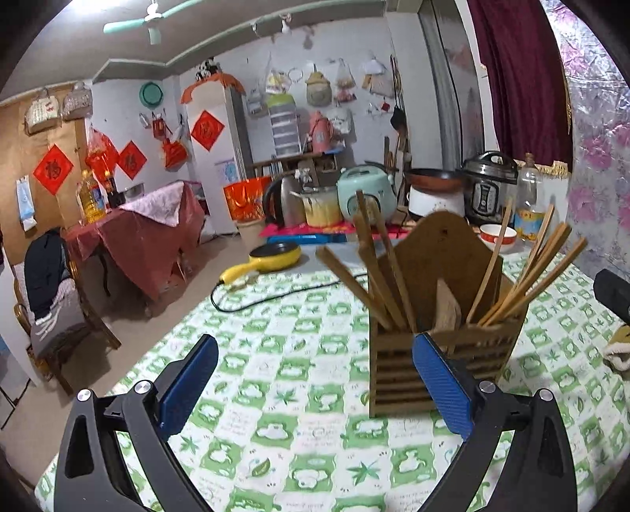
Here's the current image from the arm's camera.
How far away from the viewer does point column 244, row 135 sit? Around 219.6 cm
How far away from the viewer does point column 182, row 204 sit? Around 157.9 cm
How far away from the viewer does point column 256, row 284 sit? Around 57.4 cm
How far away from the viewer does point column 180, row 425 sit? Around 6.4 cm
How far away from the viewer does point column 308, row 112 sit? Around 203.9 cm
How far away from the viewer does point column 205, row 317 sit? Around 44.8 cm
